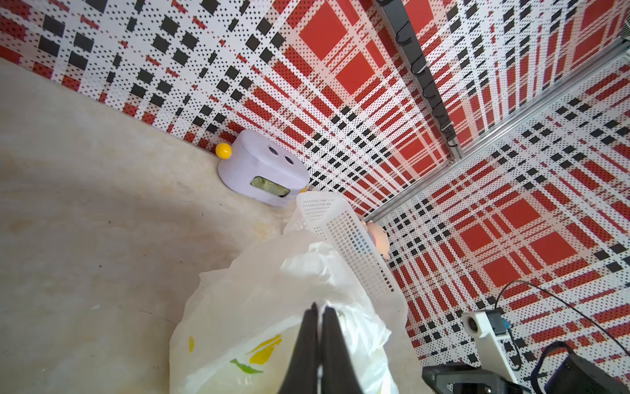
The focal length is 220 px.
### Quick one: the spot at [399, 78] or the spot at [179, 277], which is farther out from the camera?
The spot at [399, 78].

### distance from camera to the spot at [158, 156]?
Approximately 40.7 centimetres.

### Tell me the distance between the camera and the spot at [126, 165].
Approximately 35.4 centimetres.

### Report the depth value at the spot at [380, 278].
Approximately 62.7 centimetres.

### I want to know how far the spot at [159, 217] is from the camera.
Approximately 34.7 centimetres.

